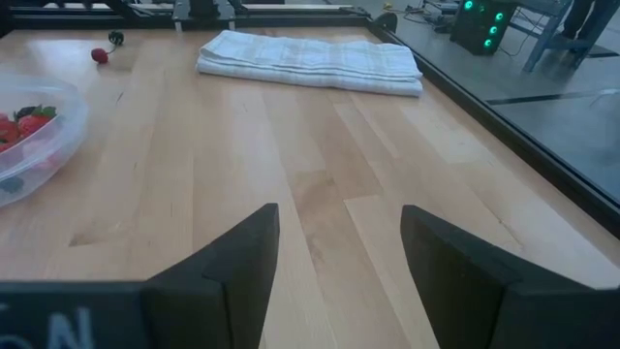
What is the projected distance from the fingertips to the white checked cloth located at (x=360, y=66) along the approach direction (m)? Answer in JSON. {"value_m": 0.438}
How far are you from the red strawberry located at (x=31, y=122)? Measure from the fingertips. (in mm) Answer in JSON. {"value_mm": 342}
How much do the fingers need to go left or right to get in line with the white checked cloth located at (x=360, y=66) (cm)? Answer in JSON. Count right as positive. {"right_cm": 7.4}
